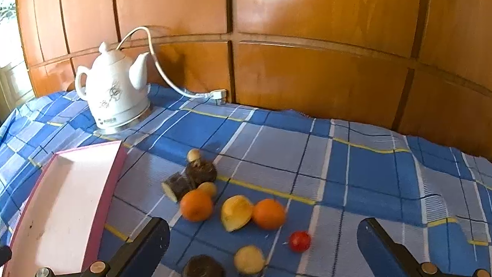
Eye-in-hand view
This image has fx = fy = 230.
Operator: Compute the norm of the vector from the small red tomato located at (300, 241) to the blue checked tablecloth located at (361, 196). Measure in centimetres. Format: JSON
Robot: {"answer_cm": 13}
Operator: Could you tell me the width of the small red tomato? Measure in centimetres. Format: JSON
Robot: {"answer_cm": 3}
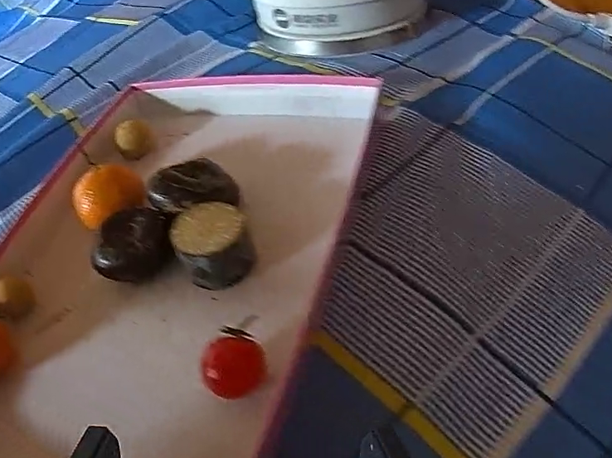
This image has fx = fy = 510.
Operator: Could you tell me the width of the red tomato? Measure in centimetres. Format: JSON
Robot: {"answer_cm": 3}
